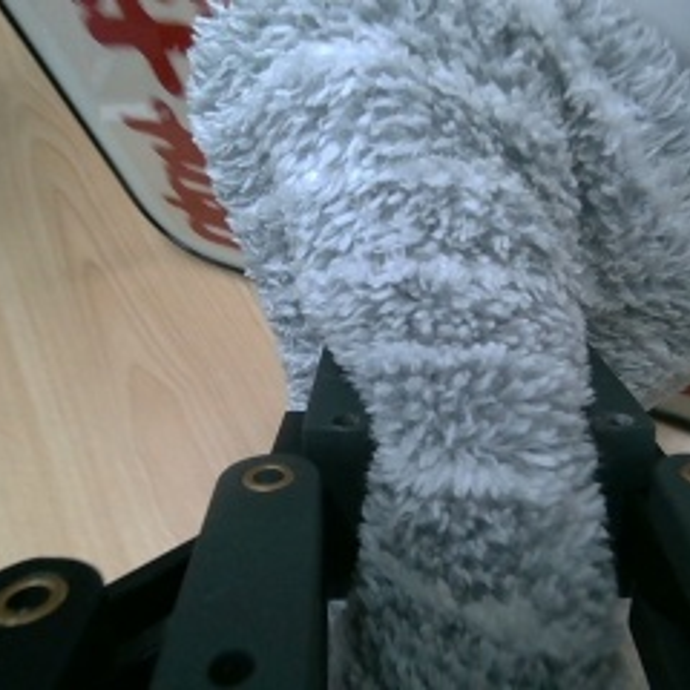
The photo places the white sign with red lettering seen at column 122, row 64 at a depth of 16.0 centimetres.
